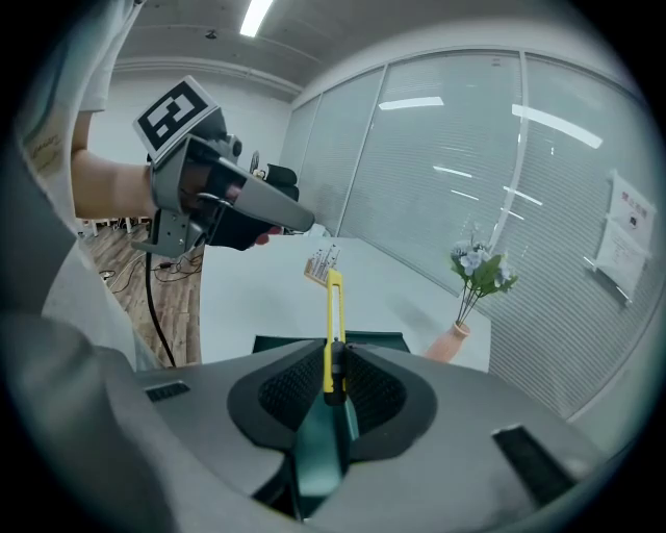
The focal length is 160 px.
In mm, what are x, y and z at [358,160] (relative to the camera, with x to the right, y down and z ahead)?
(226, -890, 1212)

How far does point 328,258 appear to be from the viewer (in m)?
0.507

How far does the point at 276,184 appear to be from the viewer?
1327 millimetres

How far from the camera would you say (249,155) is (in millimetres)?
2500

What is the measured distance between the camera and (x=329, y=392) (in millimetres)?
96

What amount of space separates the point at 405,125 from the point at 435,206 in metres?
0.657

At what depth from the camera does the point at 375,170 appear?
1.091 m

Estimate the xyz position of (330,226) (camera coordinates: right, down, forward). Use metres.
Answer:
(-0.023, -0.373, 1.575)

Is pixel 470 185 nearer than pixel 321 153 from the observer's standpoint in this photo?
Yes

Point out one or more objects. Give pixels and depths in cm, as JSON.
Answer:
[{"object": "yellow utility knife", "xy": [333, 302], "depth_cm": 12.7}]

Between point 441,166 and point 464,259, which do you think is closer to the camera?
point 464,259

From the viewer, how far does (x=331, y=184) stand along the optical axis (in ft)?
5.005

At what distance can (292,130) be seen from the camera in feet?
7.587

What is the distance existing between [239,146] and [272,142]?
3536 millimetres

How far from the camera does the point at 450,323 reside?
47.7 centimetres

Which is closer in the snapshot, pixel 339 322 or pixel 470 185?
pixel 339 322

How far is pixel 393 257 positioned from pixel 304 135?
2300mm

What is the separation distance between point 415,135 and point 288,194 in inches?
47.84
